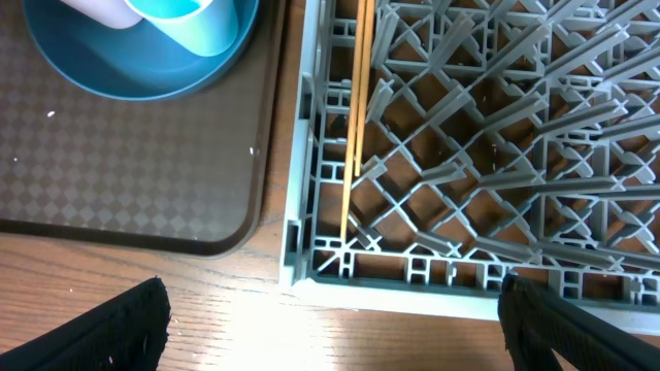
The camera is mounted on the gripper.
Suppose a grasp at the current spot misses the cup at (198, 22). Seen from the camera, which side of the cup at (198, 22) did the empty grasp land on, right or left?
right
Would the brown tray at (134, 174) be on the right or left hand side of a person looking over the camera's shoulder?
left
